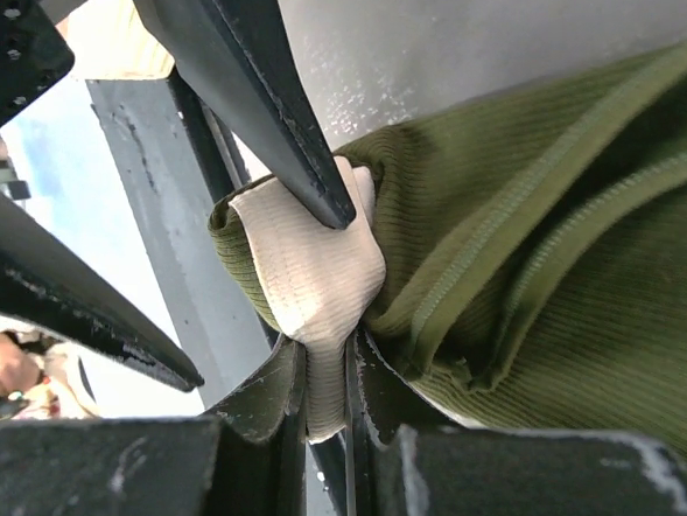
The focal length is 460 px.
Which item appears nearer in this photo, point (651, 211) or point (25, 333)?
point (651, 211)

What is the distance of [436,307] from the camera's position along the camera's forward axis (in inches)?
3.93

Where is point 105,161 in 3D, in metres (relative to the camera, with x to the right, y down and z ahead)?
(-0.183, -0.074, 0.351)

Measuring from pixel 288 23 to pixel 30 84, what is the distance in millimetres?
89

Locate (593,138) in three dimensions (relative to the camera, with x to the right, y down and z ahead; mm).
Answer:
(43, -21, 79)

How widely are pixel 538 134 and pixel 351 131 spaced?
0.067 m

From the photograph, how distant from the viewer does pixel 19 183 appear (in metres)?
0.653

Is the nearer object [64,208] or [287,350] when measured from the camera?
[287,350]

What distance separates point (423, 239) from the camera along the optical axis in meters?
0.123

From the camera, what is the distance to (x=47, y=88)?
0.116 m

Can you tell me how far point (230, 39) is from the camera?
0.082 metres

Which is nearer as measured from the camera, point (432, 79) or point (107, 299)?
point (107, 299)

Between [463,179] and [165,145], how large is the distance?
0.677 feet

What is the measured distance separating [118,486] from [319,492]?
22.6 centimetres

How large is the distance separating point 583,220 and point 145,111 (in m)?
0.265

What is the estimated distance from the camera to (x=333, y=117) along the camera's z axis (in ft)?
0.524

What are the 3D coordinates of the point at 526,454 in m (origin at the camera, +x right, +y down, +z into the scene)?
(0.013, 0.014, 0.032)

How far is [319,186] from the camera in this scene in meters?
0.106

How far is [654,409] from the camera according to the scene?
0.090 meters

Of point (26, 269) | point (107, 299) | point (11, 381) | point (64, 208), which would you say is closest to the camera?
point (26, 269)

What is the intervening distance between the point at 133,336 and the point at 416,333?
6.1cm

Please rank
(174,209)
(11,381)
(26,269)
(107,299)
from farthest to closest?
(11,381) → (174,209) → (107,299) → (26,269)

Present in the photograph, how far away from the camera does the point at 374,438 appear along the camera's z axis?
0.062m
